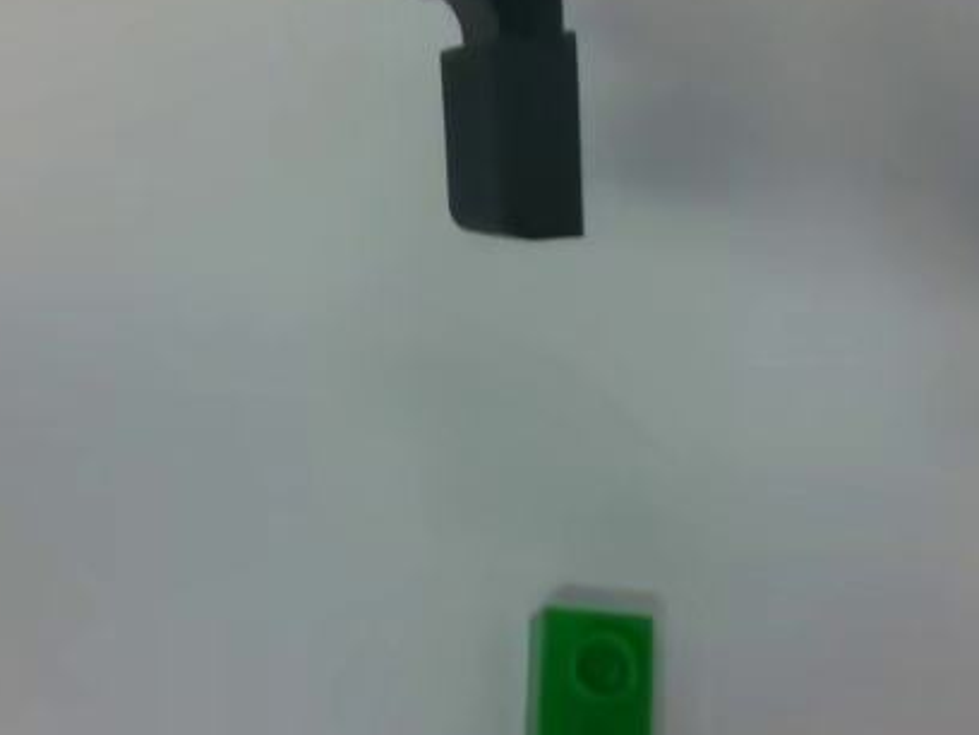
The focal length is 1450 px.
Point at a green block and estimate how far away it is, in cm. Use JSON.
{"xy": [593, 728], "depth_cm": 19.2}
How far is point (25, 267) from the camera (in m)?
0.21
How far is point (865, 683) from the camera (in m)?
0.21
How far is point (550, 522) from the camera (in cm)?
20.9
